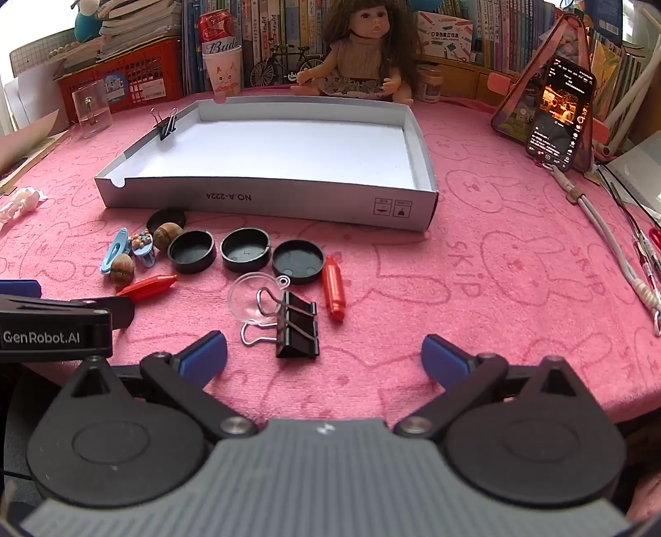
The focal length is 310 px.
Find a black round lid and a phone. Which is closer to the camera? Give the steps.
Black round lid: pixel (299, 260), depth ≈ 20.2 cm
Phone: pixel (561, 116), depth ≈ 30.9 cm
Comparison: 20.2 < 30.9
Closer to the camera: black round lid
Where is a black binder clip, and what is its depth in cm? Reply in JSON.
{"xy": [297, 331], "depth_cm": 15.4}
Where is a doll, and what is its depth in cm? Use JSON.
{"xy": [372, 38], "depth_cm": 42.0}
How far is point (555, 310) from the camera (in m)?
0.175
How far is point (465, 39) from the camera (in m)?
0.458
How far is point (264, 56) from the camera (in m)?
0.544
